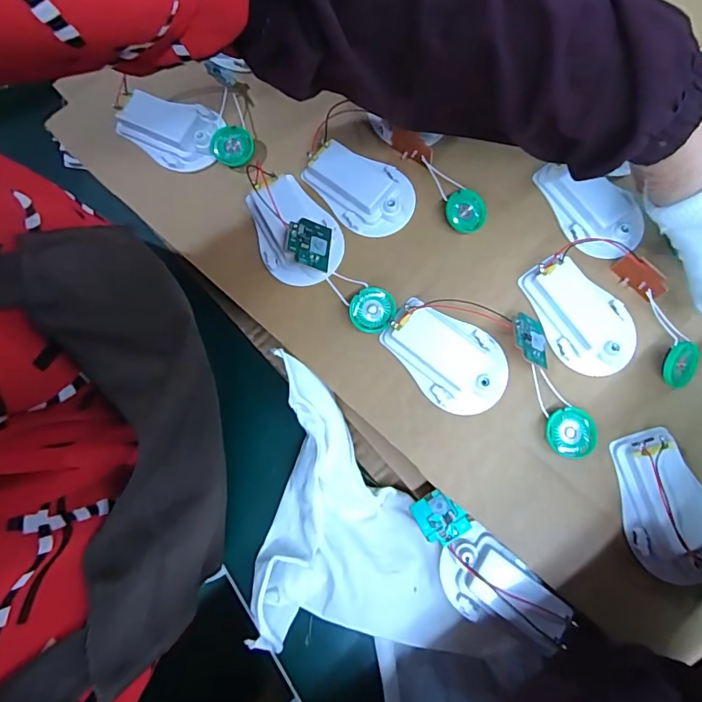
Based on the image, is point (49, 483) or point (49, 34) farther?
point (49, 483)

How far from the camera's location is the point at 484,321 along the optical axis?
0.296 metres

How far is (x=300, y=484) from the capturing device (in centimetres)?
32.9

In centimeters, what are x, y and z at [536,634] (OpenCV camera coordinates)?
(10.3, 15.2, 26.6)

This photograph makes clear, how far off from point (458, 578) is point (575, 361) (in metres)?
0.148

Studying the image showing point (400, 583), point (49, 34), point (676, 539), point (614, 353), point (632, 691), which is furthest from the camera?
point (400, 583)

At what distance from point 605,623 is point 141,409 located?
259 mm

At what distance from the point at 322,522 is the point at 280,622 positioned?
6.3cm

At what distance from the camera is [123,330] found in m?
0.236

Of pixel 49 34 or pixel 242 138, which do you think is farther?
pixel 242 138

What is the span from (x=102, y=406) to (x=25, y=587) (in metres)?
0.069

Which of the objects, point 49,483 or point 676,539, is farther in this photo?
point 676,539

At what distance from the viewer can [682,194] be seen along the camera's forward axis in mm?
216

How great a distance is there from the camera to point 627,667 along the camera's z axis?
0.655 ft

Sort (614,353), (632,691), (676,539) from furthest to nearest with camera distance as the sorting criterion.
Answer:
(614,353)
(676,539)
(632,691)

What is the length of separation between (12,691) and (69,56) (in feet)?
0.727

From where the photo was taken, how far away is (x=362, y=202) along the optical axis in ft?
0.999

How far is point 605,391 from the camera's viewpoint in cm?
28.0

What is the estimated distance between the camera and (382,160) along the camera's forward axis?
0.323 meters

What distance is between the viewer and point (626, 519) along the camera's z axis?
0.266 metres

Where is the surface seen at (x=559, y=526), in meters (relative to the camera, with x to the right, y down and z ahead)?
(0.120, 0.098, 0.271)

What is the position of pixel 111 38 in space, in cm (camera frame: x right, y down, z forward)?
(-8.7, -11.6, 17.5)

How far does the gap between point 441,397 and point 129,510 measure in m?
0.167
